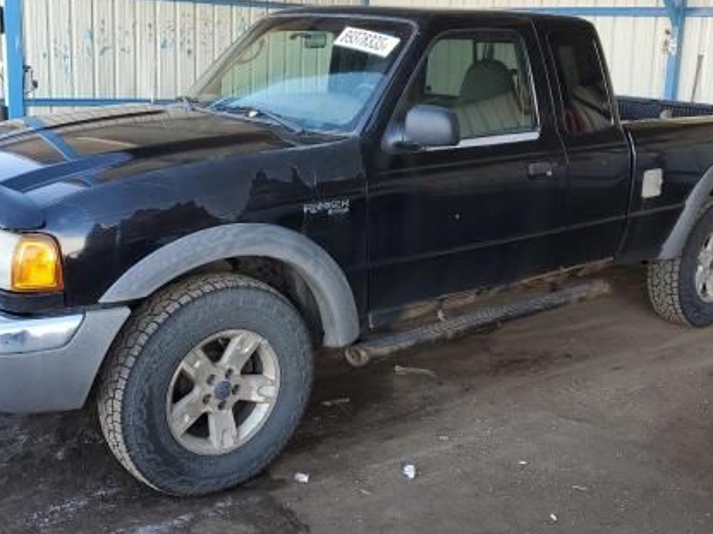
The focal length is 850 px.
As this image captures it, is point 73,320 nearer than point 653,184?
Yes

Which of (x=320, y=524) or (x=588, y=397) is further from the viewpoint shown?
(x=588, y=397)

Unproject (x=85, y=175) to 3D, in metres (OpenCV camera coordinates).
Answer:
(-0.96, -0.32, 3.02)

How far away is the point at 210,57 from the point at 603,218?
11.5m

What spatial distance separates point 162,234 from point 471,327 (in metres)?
1.78

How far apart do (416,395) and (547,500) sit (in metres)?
1.10

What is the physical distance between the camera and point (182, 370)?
3.23 m

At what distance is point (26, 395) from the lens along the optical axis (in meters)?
2.94

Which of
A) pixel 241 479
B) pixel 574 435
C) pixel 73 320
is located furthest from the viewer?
pixel 574 435

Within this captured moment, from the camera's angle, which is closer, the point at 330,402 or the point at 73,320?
the point at 73,320

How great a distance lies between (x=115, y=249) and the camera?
294 cm

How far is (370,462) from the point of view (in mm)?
3734

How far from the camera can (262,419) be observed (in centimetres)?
344

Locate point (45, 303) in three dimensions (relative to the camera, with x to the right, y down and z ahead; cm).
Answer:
(-104, 12, 288)

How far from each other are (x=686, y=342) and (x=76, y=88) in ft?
35.9

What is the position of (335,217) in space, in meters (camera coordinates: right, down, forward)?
(-0.08, -0.20, 3.46)

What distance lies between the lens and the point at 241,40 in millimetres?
4551

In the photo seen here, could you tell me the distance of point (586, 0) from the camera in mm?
12331

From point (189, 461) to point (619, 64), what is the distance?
1055 centimetres

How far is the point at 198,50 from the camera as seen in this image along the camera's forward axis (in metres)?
14.6

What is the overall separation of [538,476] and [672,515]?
0.55 metres

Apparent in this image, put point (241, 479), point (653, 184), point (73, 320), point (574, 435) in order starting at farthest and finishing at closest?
1. point (653, 184)
2. point (574, 435)
3. point (241, 479)
4. point (73, 320)

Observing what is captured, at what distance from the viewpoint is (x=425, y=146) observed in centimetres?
364
